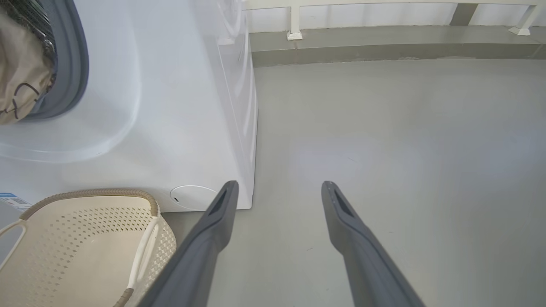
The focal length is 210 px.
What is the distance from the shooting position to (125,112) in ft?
0.921

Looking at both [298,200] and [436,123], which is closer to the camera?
[298,200]

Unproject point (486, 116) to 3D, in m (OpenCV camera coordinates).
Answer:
(0.670, -0.116, 0.627)

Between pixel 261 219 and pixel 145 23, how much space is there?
0.394m

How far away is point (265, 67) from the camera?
0.941 m

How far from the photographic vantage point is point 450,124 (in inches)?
24.41

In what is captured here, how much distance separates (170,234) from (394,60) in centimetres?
108.4

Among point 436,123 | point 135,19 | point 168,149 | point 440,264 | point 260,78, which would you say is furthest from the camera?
point 260,78

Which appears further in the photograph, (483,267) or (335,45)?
(335,45)

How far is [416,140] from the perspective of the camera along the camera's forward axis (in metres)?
0.589

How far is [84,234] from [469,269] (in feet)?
2.546

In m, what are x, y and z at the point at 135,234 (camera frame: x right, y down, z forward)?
(-0.304, 0.180, 0.450)

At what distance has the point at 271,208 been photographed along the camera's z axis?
478 mm

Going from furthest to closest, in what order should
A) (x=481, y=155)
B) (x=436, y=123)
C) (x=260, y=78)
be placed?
(x=260, y=78), (x=436, y=123), (x=481, y=155)

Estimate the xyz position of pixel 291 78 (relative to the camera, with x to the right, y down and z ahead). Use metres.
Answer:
(0.073, -0.314, 0.872)

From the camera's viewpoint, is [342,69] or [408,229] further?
[342,69]

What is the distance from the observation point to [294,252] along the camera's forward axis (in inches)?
16.08

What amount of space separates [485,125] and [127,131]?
900mm

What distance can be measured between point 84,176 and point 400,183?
660 mm

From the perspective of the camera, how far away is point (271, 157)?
581mm

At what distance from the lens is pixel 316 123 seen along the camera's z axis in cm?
67.1

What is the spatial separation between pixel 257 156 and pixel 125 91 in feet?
1.209

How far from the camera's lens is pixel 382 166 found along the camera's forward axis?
0.536m
